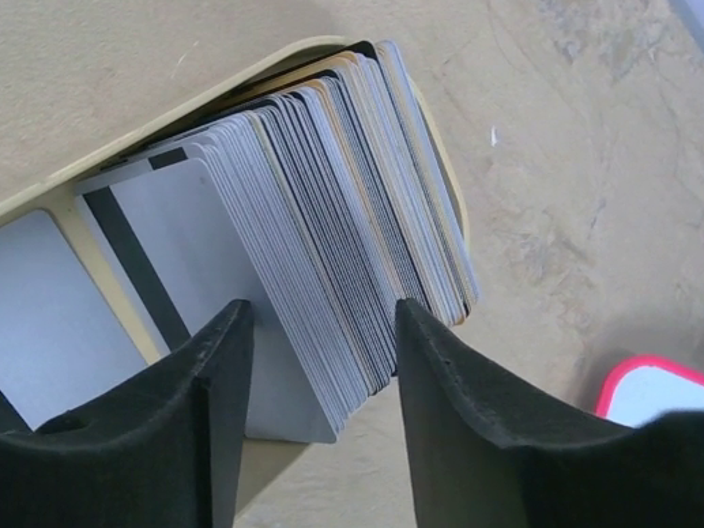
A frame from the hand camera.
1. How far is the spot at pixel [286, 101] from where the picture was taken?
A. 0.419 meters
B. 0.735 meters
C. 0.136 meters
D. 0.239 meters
C.
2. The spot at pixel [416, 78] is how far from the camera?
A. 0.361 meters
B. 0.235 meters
B.
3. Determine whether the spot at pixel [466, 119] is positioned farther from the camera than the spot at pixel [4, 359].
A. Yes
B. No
A.
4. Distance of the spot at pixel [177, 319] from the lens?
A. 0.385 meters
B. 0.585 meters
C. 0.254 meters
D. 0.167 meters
D.
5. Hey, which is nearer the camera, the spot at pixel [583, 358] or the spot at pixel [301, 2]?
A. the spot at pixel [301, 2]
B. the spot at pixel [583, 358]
A.
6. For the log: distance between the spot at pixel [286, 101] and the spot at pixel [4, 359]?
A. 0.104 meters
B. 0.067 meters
A.
